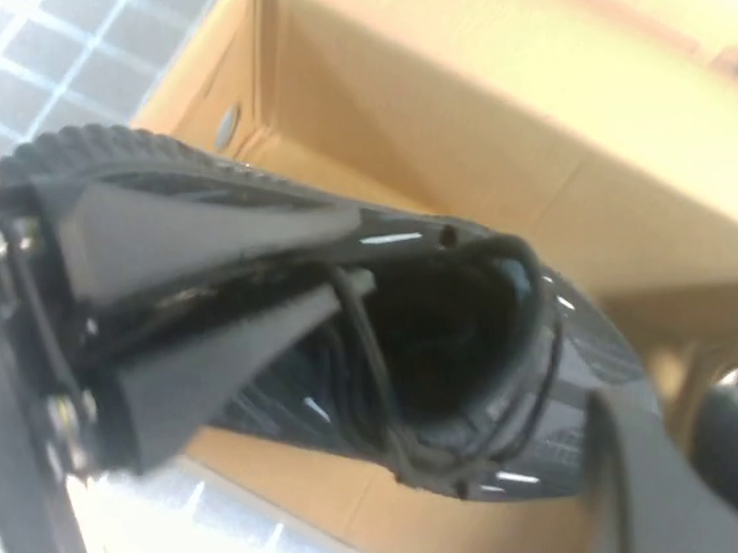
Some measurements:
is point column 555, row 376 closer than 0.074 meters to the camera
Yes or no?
No.
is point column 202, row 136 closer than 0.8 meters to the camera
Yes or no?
Yes.
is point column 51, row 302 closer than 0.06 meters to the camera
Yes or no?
No.
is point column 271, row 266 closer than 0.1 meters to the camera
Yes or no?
No.
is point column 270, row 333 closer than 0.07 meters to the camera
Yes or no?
No.
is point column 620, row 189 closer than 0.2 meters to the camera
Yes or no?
No.
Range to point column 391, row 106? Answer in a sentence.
Measured from the camera, point column 391, row 106 is 0.400 meters away.
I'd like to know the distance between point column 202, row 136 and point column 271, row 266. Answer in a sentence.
Measured in 3D, the distance from point column 202, row 136 to point column 271, row 266 is 0.254 meters.
